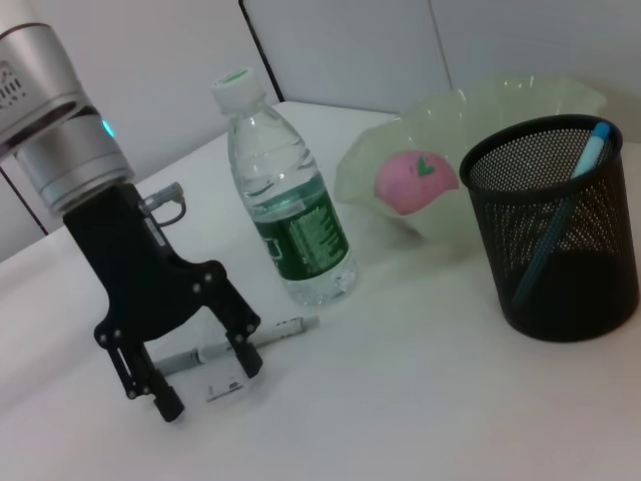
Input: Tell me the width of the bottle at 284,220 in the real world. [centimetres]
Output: 5.8cm
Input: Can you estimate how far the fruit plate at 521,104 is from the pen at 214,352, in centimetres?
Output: 34.0cm
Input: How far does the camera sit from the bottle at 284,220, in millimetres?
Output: 422mm
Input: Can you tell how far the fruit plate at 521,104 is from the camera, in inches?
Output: 21.4in
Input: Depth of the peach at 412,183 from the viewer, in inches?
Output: 18.6in
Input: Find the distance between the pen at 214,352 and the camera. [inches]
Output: 17.9in
